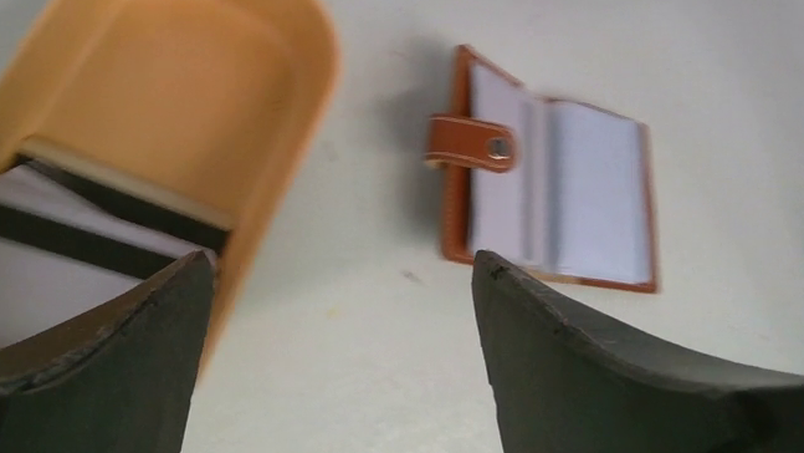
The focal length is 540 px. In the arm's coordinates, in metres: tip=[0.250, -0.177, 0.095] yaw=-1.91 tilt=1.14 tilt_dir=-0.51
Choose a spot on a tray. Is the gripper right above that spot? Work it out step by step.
Tray: at (170, 76)
Spot straight below the gripper: (272, 286)
Error right in the picture ≈ -0.049 m
Error up in the picture ≈ 0.088 m
Picture right, in the arm's axes = (cos(yaw), sin(yaw)) = (cos(-1.91), sin(-1.91)) = (-0.333, -0.943)
Picture up, in the arm's axes = (-sin(yaw), cos(yaw)) = (0.943, -0.333)
Move = error right · picture right + error up · picture up = -0.049 · (-0.333, -0.943) + 0.088 · (0.943, -0.333) = (0.099, 0.017) m
Goal = tip + move = (0.250, -0.177) + (0.099, 0.017) = (0.349, -0.160) m
Length of the move = √(0.099² + 0.017²) = 0.100 m
Lined up (within 0.02 m)? 0.100 ≥ 0.02, so no
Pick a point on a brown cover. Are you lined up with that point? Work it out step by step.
Brown cover: at (455, 186)
Spot straight below the gripper: (272, 286)
Error right in the picture ≈ 0.075 m
Error up in the picture ≈ 0.043 m
Picture right, in the arm's axes = (cos(yaw), sin(yaw)) = (cos(-1.91), sin(-1.91)) = (-0.333, -0.943)
Picture up, in the arm's axes = (-sin(yaw), cos(yaw)) = (0.943, -0.333)
Move = error right · picture right + error up · picture up = 0.075 · (-0.333, -0.943) + 0.043 · (0.943, -0.333) = (0.016, -0.085) m
Goal = tip + move = (0.250, -0.177) + (0.016, -0.085) = (0.266, -0.262) m
Length of the move = √(0.016² + (-0.085)²) = 0.086 m
Lined up (within 0.02 m)? 0.086 ≥ 0.02, so no
